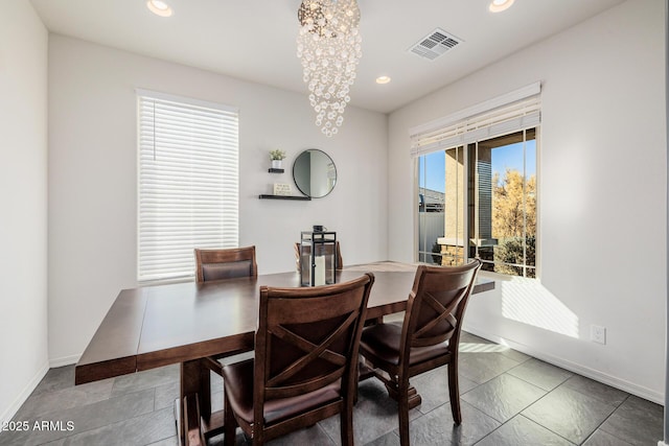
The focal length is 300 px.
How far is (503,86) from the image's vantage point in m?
2.89

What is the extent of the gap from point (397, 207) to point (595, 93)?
2319 mm

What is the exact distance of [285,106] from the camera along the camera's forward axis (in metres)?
3.52

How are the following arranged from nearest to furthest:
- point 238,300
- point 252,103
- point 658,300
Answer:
1. point 238,300
2. point 658,300
3. point 252,103

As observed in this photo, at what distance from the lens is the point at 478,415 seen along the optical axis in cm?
189

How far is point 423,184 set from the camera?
3848 millimetres

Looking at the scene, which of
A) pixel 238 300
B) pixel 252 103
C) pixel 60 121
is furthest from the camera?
pixel 252 103

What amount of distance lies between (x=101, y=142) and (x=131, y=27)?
0.98 metres

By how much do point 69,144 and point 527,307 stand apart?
14.0 feet

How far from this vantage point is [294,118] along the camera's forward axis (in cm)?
357

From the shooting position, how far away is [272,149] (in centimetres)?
342

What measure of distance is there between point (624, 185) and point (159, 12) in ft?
11.8

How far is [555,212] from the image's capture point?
8.35 feet

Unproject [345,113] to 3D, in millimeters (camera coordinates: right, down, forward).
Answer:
(145, -1445, 3959)

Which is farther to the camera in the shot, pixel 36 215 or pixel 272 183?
pixel 272 183

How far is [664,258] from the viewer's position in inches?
78.2

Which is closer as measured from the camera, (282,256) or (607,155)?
(607,155)

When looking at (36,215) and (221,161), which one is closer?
(36,215)

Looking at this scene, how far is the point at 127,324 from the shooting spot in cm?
123

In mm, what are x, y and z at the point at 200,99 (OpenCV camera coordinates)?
(-1360, -1248, 3043)

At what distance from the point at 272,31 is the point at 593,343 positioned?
3.53 metres

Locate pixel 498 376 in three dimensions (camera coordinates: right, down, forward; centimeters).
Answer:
(129, 121, 237)

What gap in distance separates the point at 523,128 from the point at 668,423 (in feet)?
7.51
